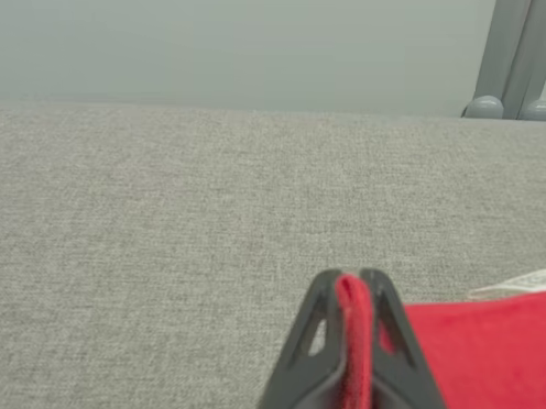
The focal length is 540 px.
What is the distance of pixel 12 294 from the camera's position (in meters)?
0.18

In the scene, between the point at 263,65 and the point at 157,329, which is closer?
the point at 157,329

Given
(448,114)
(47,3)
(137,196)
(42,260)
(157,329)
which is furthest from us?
(448,114)

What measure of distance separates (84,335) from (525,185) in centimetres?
18.3

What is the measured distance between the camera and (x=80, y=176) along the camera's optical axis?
0.23 m

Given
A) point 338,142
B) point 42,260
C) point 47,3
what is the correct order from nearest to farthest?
point 42,260, point 338,142, point 47,3

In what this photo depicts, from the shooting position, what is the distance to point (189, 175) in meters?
0.23

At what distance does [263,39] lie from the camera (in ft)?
1.74

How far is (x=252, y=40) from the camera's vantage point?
1.748ft

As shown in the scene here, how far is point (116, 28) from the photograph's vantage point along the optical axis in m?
0.53

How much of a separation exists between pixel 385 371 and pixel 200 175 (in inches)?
6.47

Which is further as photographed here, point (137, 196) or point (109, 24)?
point (109, 24)

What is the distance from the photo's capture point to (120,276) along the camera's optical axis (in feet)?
0.60

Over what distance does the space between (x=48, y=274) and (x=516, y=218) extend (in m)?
0.17

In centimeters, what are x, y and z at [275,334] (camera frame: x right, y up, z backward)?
(0.1, -3.9, -16.0)

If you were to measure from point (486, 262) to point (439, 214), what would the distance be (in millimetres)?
30

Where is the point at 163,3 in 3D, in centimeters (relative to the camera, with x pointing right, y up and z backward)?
(-9.6, 18.2, -51.6)

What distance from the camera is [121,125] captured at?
0.27 metres

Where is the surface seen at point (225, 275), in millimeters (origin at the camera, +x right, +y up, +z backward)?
(-15, -24, -181)

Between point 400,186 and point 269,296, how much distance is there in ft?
0.27

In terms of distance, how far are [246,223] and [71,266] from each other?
2.44 inches

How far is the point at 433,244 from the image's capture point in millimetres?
190
